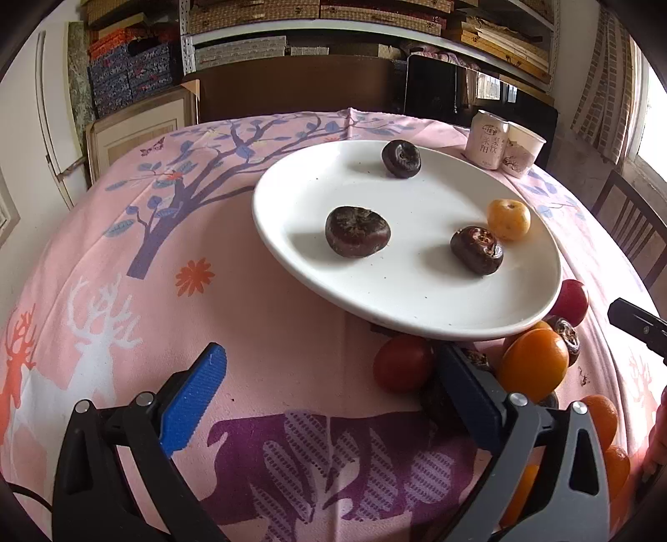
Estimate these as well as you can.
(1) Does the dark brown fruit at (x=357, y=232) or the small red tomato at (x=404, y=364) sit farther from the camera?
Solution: The dark brown fruit
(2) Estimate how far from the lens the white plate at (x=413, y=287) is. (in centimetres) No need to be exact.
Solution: About 16 centimetres
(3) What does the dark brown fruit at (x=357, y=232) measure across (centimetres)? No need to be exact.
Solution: About 4 centimetres
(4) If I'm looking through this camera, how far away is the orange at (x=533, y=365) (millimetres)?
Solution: About 79 millimetres
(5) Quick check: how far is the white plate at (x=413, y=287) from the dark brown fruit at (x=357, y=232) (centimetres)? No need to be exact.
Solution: About 5 centimetres
